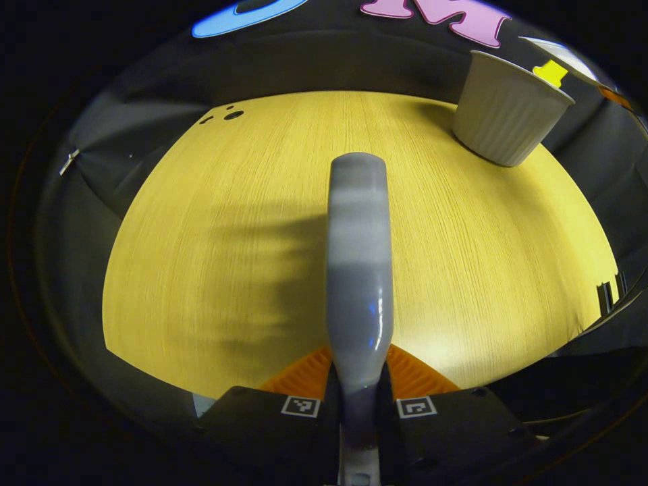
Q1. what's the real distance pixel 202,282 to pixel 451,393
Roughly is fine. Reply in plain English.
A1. Around 23 centimetres.

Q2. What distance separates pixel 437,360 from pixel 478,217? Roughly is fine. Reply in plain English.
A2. Looks like 20 centimetres.

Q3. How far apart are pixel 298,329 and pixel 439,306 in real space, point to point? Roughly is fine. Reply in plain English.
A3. The distance is about 13 centimetres.

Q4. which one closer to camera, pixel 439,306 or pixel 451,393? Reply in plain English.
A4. That would be pixel 451,393.

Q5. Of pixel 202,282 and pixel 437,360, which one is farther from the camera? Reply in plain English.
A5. Pixel 202,282 is more distant.

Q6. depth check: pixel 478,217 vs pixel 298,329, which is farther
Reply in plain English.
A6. Pixel 478,217 is more distant.

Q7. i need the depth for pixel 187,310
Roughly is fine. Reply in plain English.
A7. The camera is 18 centimetres from pixel 187,310.

